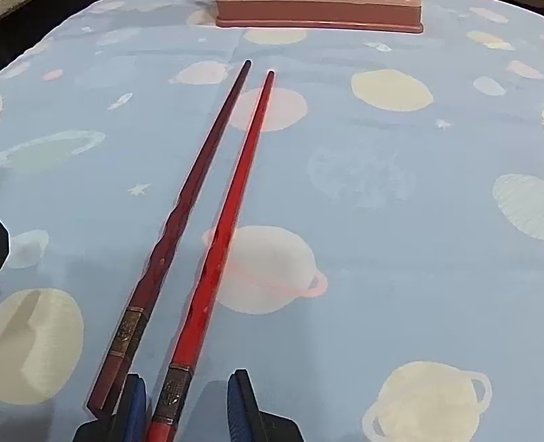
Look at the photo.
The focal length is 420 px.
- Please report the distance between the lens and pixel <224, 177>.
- Pixel <224, 177> sits about 19 centimetres away.
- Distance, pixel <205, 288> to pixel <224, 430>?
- Estimated: 5 centimetres.
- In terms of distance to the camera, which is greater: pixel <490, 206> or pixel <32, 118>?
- I think pixel <32, 118>.
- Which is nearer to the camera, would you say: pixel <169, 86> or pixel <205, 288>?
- That's pixel <205, 288>.
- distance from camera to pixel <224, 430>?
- Maybe 11 centimetres.
